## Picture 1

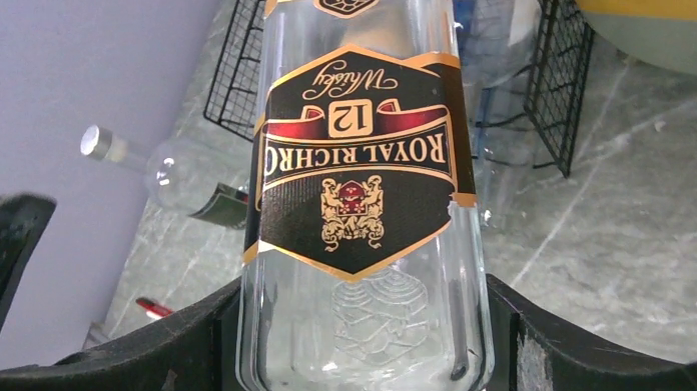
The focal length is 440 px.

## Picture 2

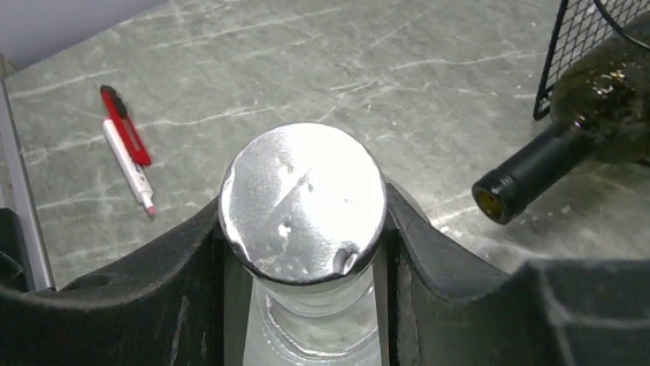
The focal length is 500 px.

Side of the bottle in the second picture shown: right.
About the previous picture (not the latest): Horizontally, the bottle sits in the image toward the left.
